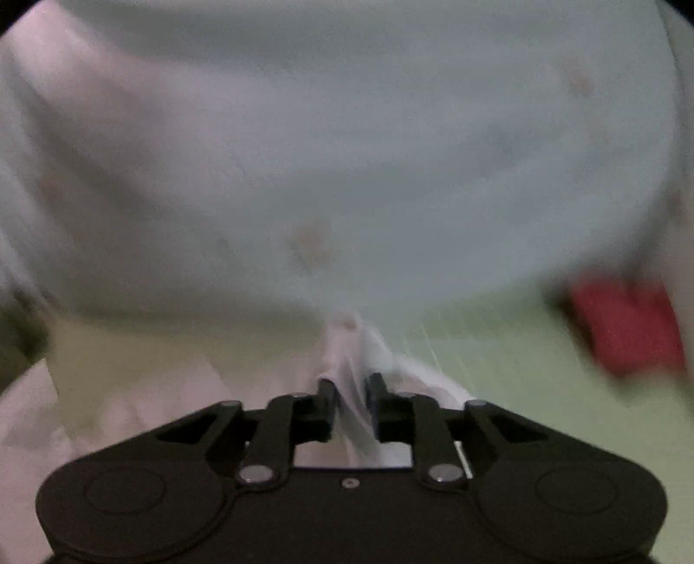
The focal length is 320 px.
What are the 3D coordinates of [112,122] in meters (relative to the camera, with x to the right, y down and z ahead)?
(-0.333, -0.244, 0.295)

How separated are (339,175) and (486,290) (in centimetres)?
28.9

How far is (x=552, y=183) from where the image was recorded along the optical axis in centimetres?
37.7

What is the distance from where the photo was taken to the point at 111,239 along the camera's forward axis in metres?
0.39

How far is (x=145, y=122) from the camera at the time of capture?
304 mm

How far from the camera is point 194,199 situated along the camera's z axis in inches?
14.55

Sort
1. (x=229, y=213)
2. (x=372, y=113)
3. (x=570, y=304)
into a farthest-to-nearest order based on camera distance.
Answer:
1. (x=570, y=304)
2. (x=229, y=213)
3. (x=372, y=113)

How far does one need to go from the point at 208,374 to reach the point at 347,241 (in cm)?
27.7

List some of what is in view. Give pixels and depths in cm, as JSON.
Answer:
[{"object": "pale garment", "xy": [347, 152], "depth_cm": 35.2}]

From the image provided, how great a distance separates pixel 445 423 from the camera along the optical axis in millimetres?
77

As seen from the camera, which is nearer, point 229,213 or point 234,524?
point 234,524

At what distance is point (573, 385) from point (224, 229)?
56.2 centimetres

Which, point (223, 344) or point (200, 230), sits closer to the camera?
point (200, 230)

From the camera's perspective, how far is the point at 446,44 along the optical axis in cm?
28.5

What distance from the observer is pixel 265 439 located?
2.66 inches

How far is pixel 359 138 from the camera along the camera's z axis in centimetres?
34.4

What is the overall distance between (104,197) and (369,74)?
0.40m

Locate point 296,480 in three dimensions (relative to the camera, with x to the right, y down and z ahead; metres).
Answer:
(-0.011, 0.034, 0.054)
